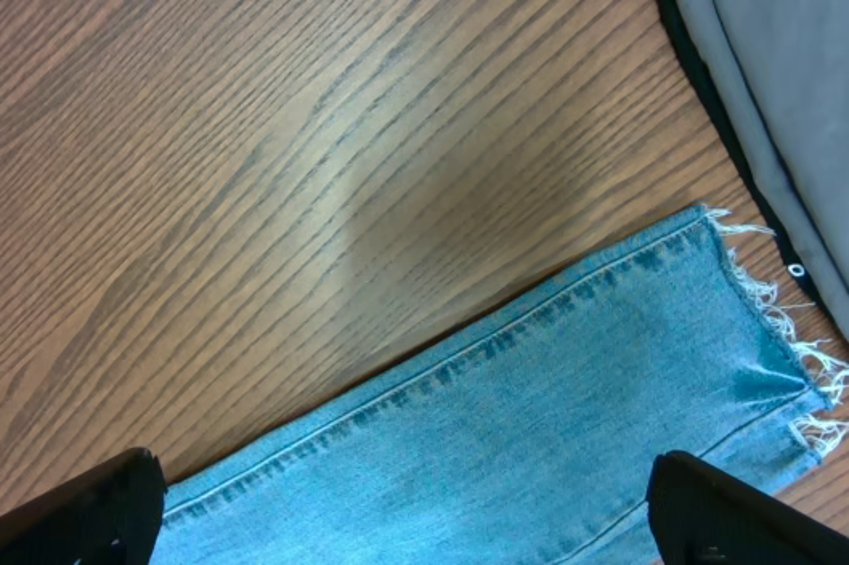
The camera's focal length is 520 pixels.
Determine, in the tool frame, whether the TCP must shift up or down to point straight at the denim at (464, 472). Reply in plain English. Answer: In the tool frame, pointing straight at the denim at (464, 472) requires the gripper to move down.
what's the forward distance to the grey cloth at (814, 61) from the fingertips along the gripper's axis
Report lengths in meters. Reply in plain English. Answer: The gripper's remaining advance to be level with the grey cloth at (814, 61) is 0.181m.
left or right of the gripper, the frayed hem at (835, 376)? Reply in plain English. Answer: The lateral correction needed for the frayed hem at (835, 376) is to the right.
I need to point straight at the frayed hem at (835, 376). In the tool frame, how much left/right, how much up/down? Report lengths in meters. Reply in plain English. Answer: To line the gripper up with the frayed hem at (835, 376) in its own frame, it should move 0.230m to the right and 0.087m down.
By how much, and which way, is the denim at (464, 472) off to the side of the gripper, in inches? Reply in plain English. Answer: With respect to the gripper tips, the lateral displacement of the denim at (464, 472) is 1.3in to the right.
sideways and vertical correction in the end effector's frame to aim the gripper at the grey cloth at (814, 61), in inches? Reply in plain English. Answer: To center the grey cloth at (814, 61) on the tool axis, the gripper moves 7.2in to the right and 2.6in up.
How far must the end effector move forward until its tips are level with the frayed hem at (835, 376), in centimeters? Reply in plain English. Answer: The forward distance from the fingertips along the tool axis to the frayed hem at (835, 376) is 16.1cm.
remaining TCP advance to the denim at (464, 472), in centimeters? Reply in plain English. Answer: The forward distance from the fingertips along the tool axis to the denim at (464, 472) is 15.7cm.
